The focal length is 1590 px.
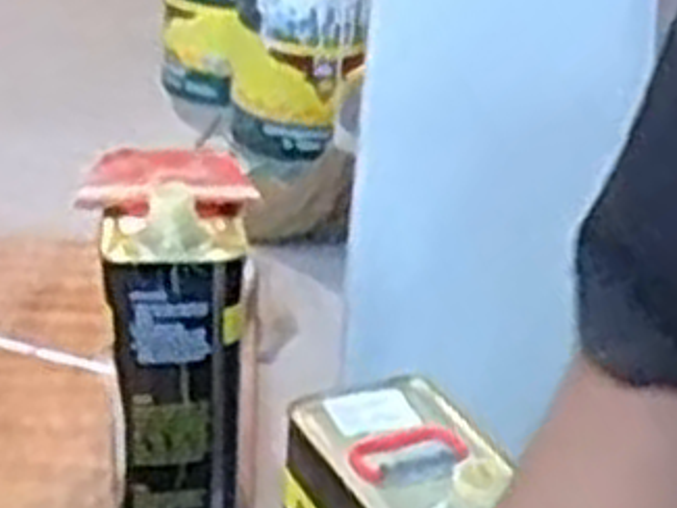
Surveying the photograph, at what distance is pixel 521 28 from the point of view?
1.13m

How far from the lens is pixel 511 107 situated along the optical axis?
1.14m

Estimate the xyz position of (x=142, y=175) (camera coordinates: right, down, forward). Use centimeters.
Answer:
(-12.4, -5.0, 100.9)

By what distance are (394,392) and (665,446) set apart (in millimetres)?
490

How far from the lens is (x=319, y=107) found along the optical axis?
1.64 metres

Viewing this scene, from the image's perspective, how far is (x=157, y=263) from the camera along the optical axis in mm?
934

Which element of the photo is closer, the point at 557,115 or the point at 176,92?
the point at 557,115

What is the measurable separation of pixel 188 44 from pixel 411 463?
1.10 meters

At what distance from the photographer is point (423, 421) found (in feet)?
2.71

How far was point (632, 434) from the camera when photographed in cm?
35.3

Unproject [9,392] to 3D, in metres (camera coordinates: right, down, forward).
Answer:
(-0.255, 0.107, 1.234)

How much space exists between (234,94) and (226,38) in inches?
2.83

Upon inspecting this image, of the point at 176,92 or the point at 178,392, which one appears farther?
the point at 176,92

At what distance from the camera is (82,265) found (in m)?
1.39

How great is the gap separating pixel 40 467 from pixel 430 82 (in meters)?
0.40

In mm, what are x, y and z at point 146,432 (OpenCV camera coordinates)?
(-116, 108, 964)

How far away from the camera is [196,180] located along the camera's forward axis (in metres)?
0.99

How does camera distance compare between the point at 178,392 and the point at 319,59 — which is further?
the point at 319,59

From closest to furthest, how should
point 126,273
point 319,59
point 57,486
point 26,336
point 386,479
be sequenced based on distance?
point 386,479 < point 126,273 < point 57,486 < point 26,336 < point 319,59

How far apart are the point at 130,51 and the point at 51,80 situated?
0.433 feet

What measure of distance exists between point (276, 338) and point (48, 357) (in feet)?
0.64

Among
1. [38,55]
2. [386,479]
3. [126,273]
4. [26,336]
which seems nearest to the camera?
[386,479]

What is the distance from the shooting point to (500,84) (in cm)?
113.3
